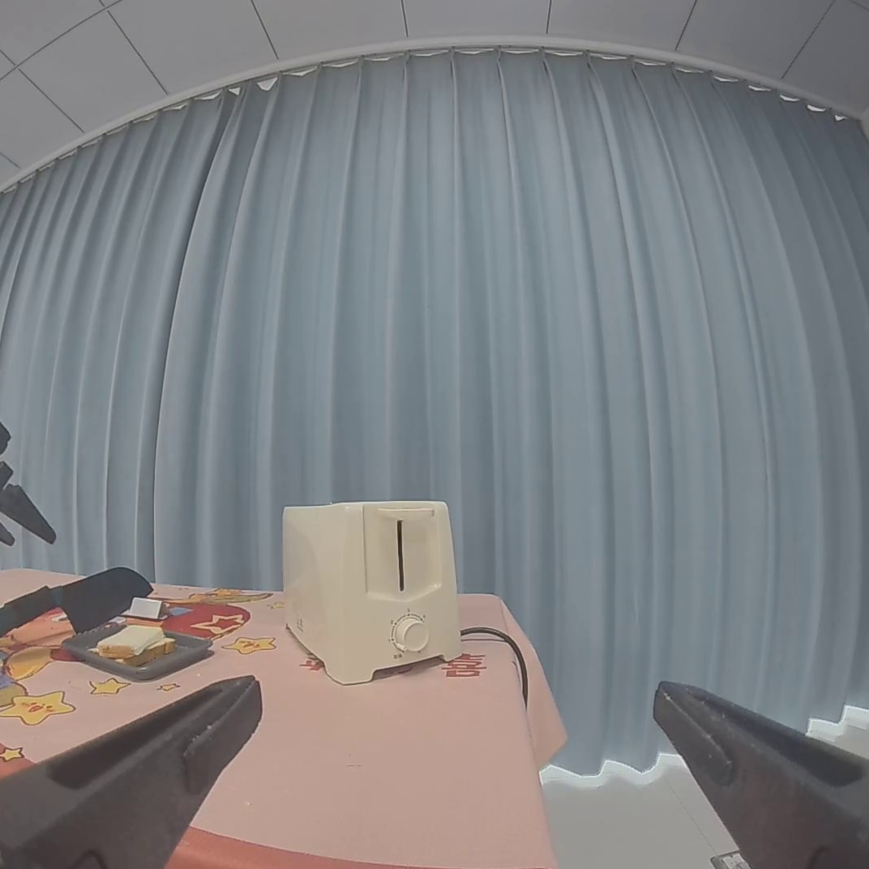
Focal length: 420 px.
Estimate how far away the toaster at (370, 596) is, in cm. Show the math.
Physical size ≈ 15.1 cm
Endpoints: (364, 503), (376, 670)
Size in the image = √((376 − 364)² + (670 − 503)²) = 167 px
Depth = focal length × physical size ÷ size in the image = 420 × 15.1 ÷ 167 = 38.0 cm
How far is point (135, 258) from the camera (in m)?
1.319
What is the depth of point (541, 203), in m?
1.298
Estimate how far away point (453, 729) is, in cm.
27.6
